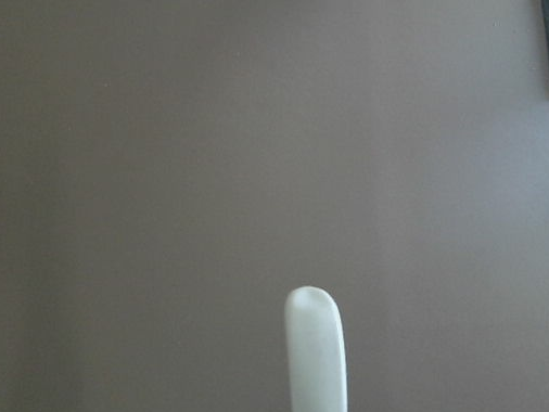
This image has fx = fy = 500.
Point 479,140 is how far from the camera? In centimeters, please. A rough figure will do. 42 centimeters
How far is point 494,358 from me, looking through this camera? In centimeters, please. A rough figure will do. 38 centimeters
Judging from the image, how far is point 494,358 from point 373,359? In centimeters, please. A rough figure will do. 11 centimeters
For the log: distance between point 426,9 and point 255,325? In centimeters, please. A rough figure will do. 31 centimeters
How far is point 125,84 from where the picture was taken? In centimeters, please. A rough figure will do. 31 centimeters
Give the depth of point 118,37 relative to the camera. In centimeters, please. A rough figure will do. 31 centimeters
